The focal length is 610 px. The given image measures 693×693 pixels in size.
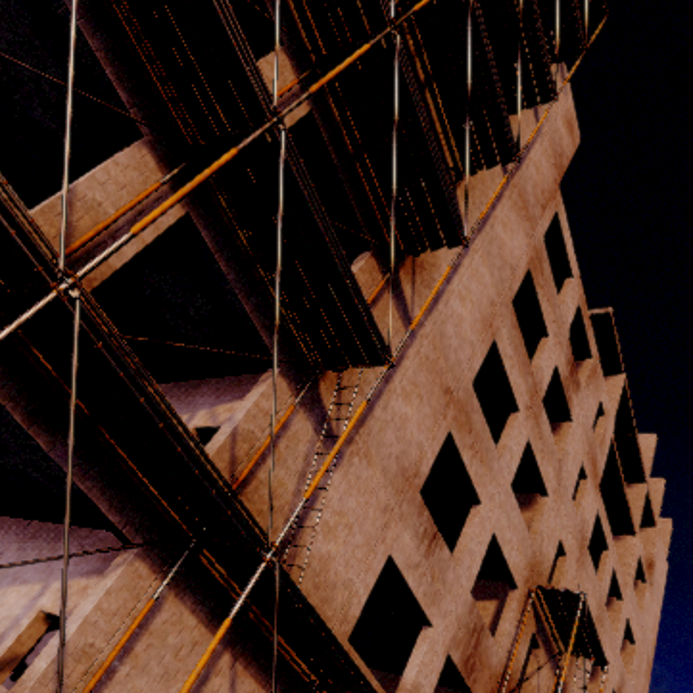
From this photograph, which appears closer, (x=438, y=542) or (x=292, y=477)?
(x=292, y=477)

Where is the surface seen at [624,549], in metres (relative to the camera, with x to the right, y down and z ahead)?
(15.01, 11.08, 32.19)

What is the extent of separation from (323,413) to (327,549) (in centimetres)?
259

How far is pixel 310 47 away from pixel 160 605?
1018cm

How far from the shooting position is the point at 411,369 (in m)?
14.4

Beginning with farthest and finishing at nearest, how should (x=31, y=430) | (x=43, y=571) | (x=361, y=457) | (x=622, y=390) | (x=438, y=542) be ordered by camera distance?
(x=622, y=390) → (x=438, y=542) → (x=361, y=457) → (x=43, y=571) → (x=31, y=430)

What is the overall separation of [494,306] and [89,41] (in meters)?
12.9

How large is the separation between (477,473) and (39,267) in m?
13.5

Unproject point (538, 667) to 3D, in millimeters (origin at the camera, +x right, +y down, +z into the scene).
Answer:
(6526, 10873, 19480)

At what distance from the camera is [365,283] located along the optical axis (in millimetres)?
13138

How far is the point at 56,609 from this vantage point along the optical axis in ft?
26.9

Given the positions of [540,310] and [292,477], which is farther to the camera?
[540,310]

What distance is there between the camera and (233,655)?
8999 millimetres

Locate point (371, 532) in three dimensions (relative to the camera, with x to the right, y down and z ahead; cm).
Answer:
(53, 394, 1240)

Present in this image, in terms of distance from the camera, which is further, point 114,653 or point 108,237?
point 108,237

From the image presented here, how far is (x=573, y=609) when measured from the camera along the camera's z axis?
1900 cm

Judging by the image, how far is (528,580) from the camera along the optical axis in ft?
63.3

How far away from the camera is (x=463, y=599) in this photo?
1549cm

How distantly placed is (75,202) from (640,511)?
34.5 meters

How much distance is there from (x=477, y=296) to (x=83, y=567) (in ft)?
41.1

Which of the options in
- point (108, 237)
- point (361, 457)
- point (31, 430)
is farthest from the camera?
point (361, 457)

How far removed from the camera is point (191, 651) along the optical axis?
27.5ft

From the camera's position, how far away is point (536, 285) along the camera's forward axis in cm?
2165
